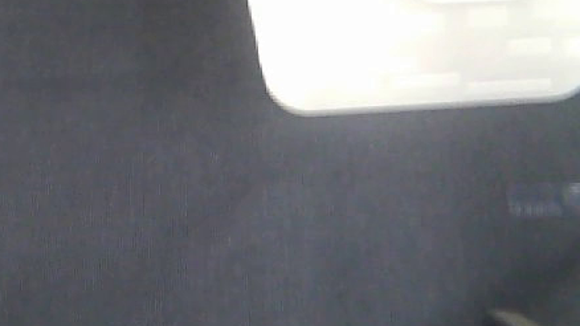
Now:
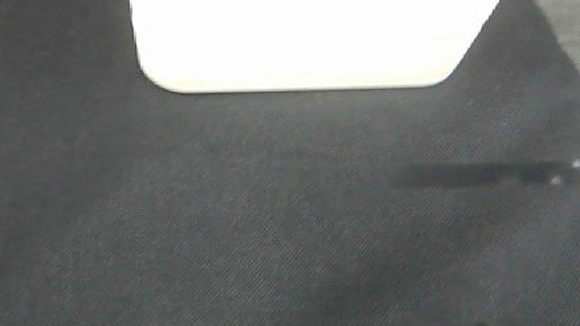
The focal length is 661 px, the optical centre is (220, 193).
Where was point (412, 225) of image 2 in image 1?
[524, 252]
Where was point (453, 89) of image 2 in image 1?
[579, 97]
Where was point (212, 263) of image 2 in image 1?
[335, 287]
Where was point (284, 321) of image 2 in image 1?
out of view
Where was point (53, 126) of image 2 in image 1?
[189, 149]
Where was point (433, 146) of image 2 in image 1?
[552, 165]
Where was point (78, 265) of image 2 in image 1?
[220, 287]
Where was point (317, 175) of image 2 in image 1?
[433, 198]
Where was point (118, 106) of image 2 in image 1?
[246, 126]
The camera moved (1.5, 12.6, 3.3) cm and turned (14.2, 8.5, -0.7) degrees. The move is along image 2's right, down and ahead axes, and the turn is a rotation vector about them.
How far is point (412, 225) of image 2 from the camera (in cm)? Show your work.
In image 1: (524, 252)
Lens distortion: small
Without the rotation = (524, 252) rotated by (-14.2, -8.5, 0.7) degrees = (423, 420)
Disparity in y = 420 − 225 = 195 px
Pixels from centre = 420 − 193 = 227 px
Depth = (focal length × move down − pixels from centre × move ahead) ÷ disparity = (661 × 12.6 − 227 × 3.3) ÷ 195 = (8328.6 − 749.1) ÷ 195 = 7579.5 ÷ 195 = 38.9 cm
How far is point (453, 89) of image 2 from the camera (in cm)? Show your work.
In image 1: (579, 97)
Lens distortion: small
Without the rotation = (579, 97) rotated by (-14.2, -8.5, 0.7) degrees = (459, 266)
Disparity in y = 266 − 89 = 177 px
Pixels from centre = 266 − 193 = 73 px
Depth = (focal length × move down − pixels from centre × move ahead) ÷ disparity = (661 × 12.6 − 73 × 3.3) ÷ 177 = (8328.6 − 240.9) ÷ 177 = 8087.7 ÷ 177 = 45.7 cm
